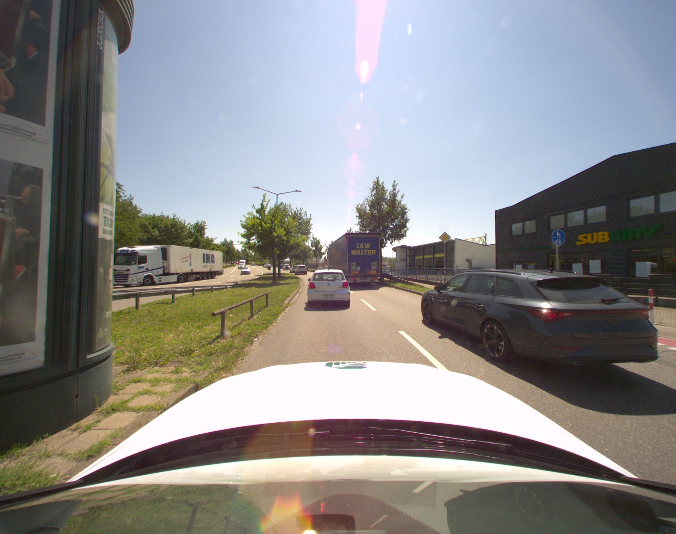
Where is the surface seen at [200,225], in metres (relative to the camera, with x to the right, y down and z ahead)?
(-23.32, -6.52, 41.34)

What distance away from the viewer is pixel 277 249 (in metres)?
20.8

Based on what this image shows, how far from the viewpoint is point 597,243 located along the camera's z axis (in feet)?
53.2

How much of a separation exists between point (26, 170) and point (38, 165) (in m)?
0.09

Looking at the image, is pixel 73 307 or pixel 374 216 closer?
pixel 73 307

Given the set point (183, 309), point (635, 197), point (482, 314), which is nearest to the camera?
point (482, 314)

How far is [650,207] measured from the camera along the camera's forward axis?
13.9 m

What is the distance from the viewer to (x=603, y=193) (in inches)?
628

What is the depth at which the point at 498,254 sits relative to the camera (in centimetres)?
2375

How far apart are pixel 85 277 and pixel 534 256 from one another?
25.3m

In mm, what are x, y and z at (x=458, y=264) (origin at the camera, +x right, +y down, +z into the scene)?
(16559, -211, 36120)

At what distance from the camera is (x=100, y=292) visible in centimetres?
251

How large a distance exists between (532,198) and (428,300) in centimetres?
2021

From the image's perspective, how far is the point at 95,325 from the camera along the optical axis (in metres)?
2.44

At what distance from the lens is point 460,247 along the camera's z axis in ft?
119

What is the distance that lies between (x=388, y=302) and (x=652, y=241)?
15.3 metres

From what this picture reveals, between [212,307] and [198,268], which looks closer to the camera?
[212,307]

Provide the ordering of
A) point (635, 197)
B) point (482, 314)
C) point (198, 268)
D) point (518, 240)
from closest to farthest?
point (482, 314)
point (635, 197)
point (518, 240)
point (198, 268)

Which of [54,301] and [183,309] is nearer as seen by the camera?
[54,301]

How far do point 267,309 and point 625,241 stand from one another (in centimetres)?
2030

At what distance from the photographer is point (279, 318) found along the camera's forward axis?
7.62 m

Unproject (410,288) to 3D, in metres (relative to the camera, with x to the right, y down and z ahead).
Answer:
(4.04, 1.36, 15.06)

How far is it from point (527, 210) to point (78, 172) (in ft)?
85.5
